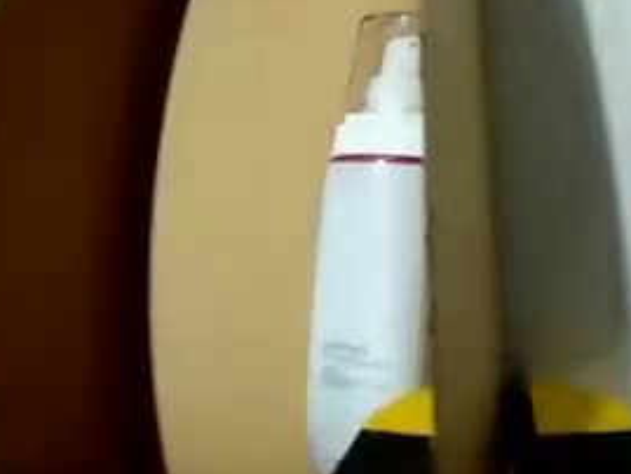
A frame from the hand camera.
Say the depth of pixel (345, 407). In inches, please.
4.5 in
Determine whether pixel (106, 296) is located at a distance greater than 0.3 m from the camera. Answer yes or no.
no
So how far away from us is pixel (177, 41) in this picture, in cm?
20.8 cm
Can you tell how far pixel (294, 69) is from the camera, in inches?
6.7 in
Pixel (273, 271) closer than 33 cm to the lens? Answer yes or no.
yes
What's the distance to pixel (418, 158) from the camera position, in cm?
11.4 cm
